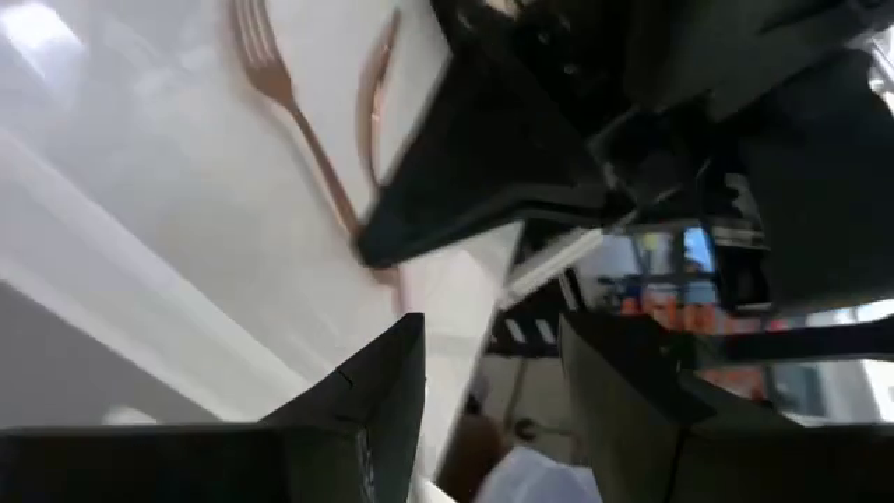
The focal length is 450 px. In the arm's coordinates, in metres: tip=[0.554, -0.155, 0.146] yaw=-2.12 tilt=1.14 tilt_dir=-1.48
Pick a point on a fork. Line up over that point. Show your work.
Fork: at (259, 55)
Where the gripper would land: (172, 343)
Error right in the image: about 0.021 m
Error up in the image: about 0.142 m
Image right, in the arm's axes = (cos(yaw), sin(yaw)) = (cos(-2.12), sin(-2.12)) = (-0.522, -0.853)
Image up, in the arm's axes = (-sin(yaw), cos(yaw)) = (0.853, -0.522)
Move = error right * image right + error up * image up = 0.021 * (-0.522, -0.853) + 0.142 * (0.853, -0.522) = (0.110, -0.092) m
Goal = tip + move = (0.554, -0.155) + (0.110, -0.092) = (0.664, -0.247) m
Length of the move = sqrt(0.110^2 + (-0.092)^2) = 0.143 m
Lined up before moving (within 0.02 m)? 0.143 >= 0.02, so no
